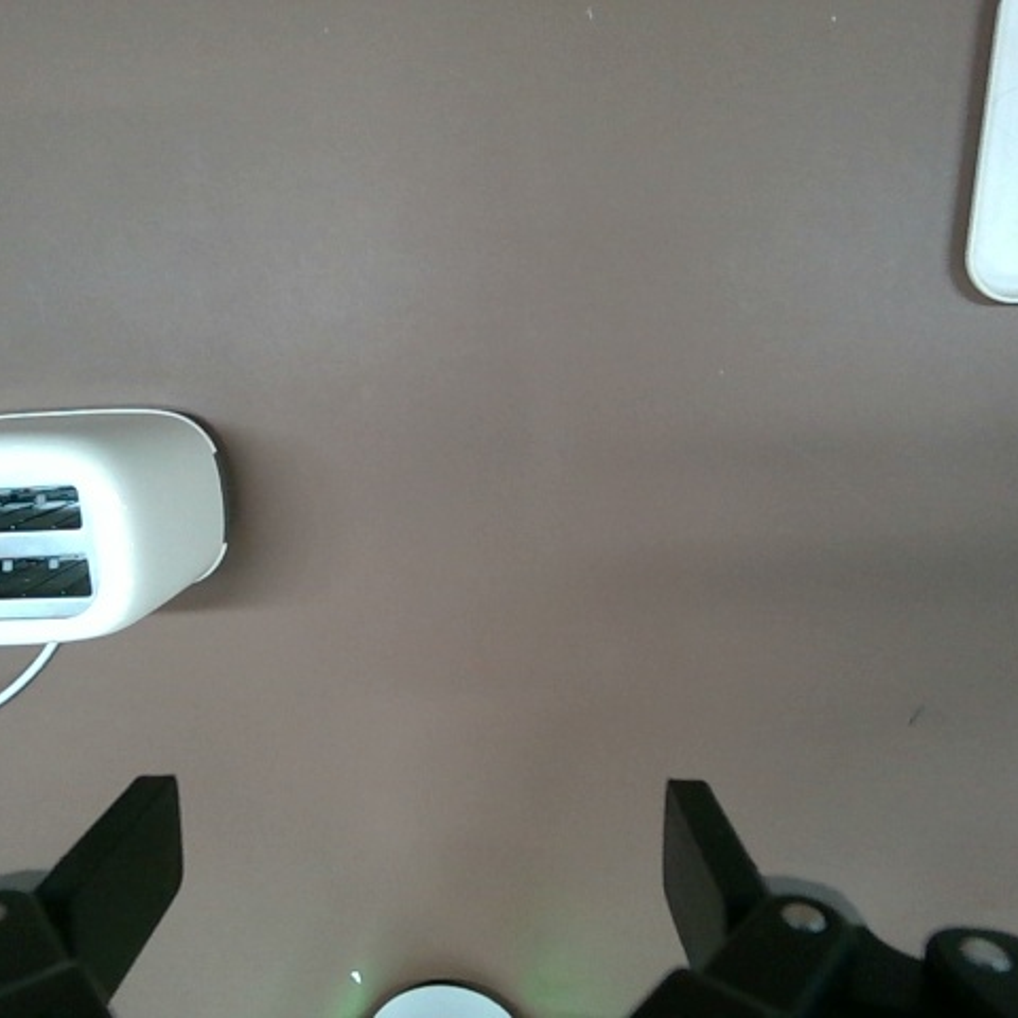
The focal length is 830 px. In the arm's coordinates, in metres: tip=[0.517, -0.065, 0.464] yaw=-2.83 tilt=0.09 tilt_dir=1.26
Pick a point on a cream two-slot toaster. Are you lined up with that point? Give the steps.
Cream two-slot toaster: pixel (3, 531)
Going straight down, the gripper lands at: (493, 499)
Offset right in the picture ≈ -0.300 m
Offset up in the picture ≈ 0.003 m
Picture right, in the arm's axes = (cos(yaw), sin(yaw)) = (cos(-2.83), sin(-2.83)) = (-0.952, -0.307)
Picture up, in the arm's axes = (-sin(yaw), cos(yaw)) = (0.307, -0.952)
Move = offset right × picture right + offset up × picture up = -0.300 × (-0.952, -0.307) + 0.003 × (0.307, -0.952) = (0.287, 0.089) m
New position = tip + move = (0.517, -0.065) + (0.287, 0.089) = (0.804, 0.024) m
Distance to move = √(0.287² + 0.089²) = 0.300 m
Lined up (within 0.02 m)? 0.300 ≥ 0.02, so no
